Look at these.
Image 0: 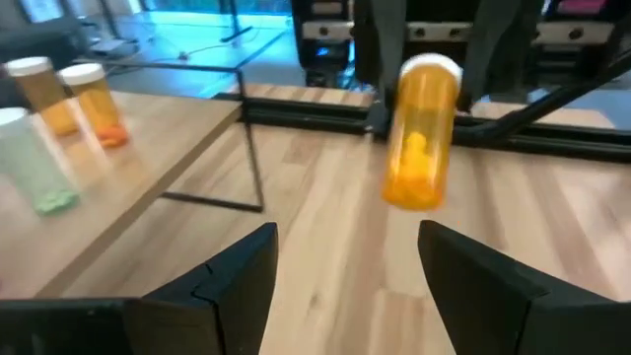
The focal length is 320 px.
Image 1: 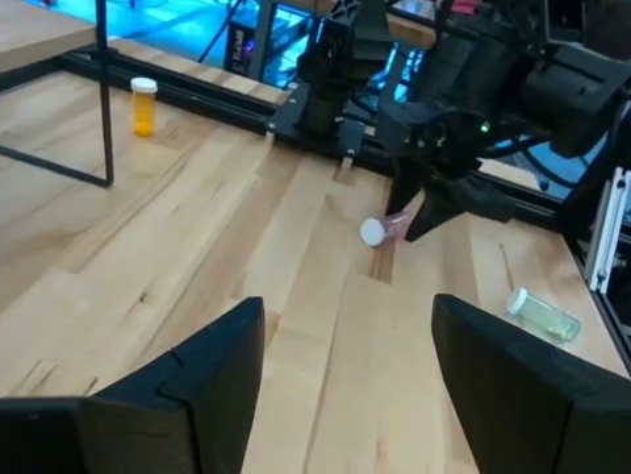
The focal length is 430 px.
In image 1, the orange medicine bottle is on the left.
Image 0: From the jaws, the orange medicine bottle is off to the right as seen in the photo.
